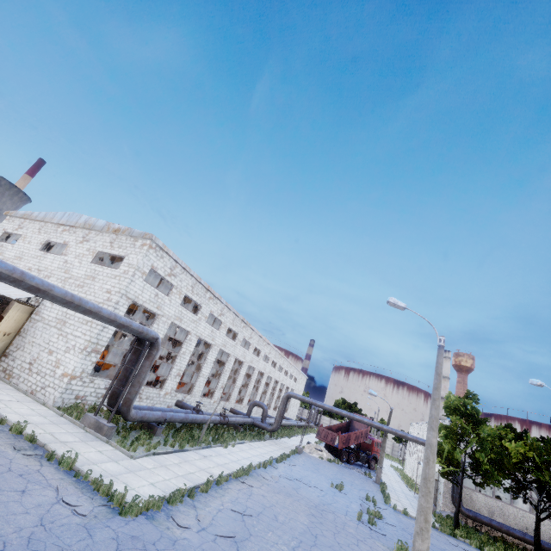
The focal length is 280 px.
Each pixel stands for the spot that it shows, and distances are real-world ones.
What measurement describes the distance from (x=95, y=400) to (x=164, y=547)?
13.1 m

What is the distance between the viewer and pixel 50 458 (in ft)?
31.0

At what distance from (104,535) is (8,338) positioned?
17.0 metres

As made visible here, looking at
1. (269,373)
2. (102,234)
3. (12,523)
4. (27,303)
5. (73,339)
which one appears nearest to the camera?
(12,523)

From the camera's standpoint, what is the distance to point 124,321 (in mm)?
13039

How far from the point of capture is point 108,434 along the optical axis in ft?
43.5

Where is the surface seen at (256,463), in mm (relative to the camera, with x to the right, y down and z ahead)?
(-1276, 12387, 18141)

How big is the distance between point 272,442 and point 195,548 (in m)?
24.1

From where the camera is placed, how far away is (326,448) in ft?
112

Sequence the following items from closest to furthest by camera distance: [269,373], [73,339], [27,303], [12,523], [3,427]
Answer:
1. [12,523]
2. [3,427]
3. [73,339]
4. [27,303]
5. [269,373]

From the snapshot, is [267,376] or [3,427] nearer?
[3,427]

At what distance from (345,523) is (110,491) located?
11.6m

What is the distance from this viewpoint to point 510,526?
75.0 feet

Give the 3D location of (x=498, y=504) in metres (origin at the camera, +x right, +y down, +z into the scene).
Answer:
(19.69, 20.22, 24.28)

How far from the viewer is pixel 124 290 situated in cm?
1788

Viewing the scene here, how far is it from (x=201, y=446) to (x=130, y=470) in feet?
25.9

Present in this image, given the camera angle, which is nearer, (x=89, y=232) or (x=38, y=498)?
(x=38, y=498)

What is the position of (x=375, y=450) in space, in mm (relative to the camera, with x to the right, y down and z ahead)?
(13266, 23172, 36438)

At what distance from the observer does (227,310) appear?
30094mm

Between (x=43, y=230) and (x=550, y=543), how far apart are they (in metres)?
48.6

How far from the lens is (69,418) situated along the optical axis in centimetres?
1385

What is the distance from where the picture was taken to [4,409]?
12.3 meters
